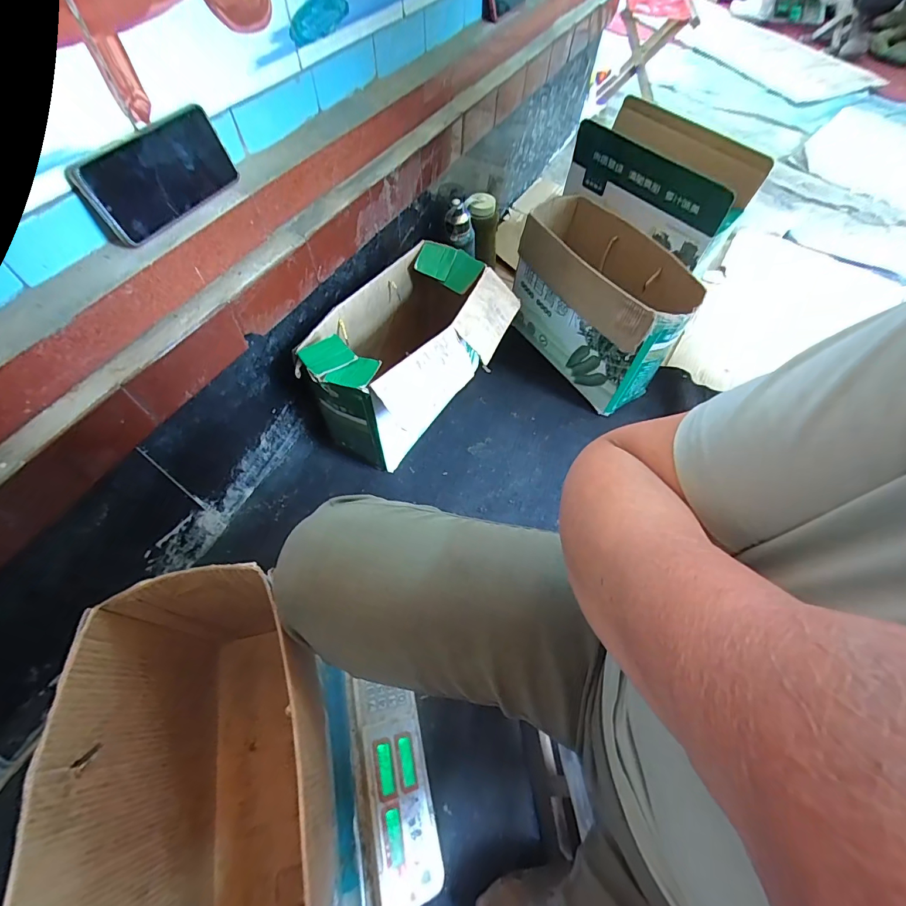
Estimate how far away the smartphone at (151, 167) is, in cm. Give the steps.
Opposite edges: (91, 213), (221, 142)
Actual size parallel to the image plane ≈ 15.5 cm
Size in pixels = sqrt((221 - 91)^2 + (213 - 142)^2) = 148 px
Focal length ≈ 430 px
Distance from the camera = focal length * actual size / size in pixels = 430 * 15.5 / 148 = 45.0 cm
